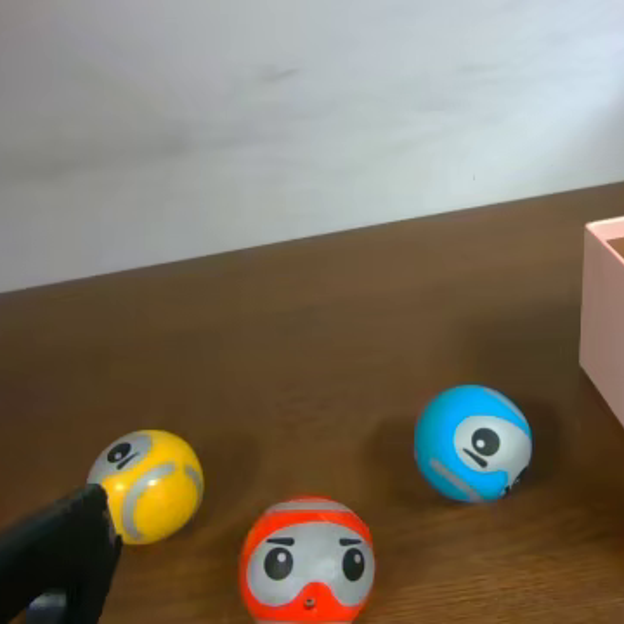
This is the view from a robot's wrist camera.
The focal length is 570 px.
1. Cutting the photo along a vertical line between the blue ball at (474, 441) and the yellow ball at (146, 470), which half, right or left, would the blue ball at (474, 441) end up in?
right
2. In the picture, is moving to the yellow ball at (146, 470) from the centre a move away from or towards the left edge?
towards
